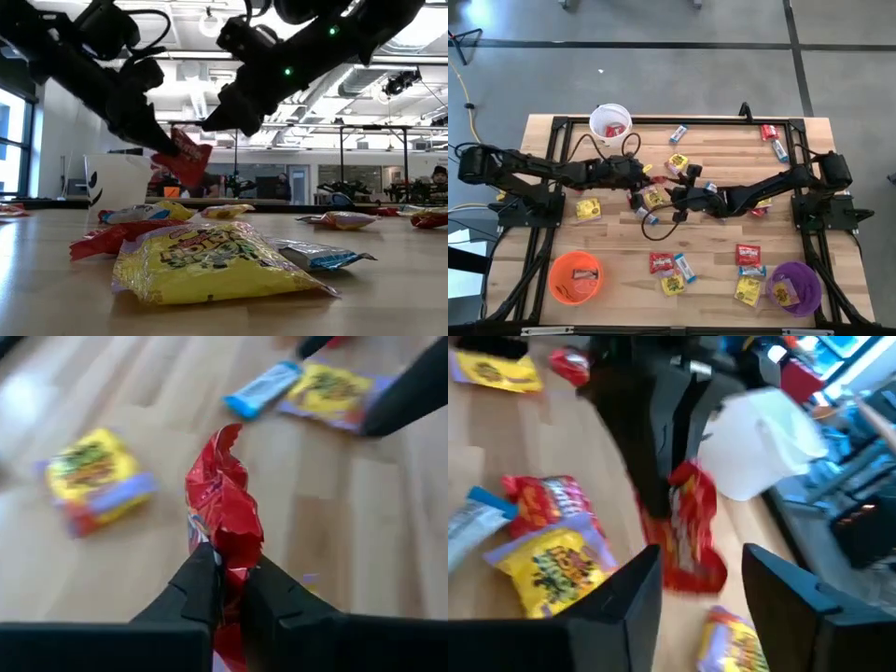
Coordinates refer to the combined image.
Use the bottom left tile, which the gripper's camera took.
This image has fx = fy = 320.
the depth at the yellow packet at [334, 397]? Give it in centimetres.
28.8 cm.

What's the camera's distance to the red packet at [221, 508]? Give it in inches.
3.7 in.

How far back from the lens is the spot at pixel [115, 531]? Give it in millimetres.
219 mm.

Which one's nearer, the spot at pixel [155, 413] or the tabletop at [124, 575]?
The tabletop at [124, 575].

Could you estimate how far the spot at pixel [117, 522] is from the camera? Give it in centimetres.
22.3 cm.

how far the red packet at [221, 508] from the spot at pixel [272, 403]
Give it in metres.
0.235 m.

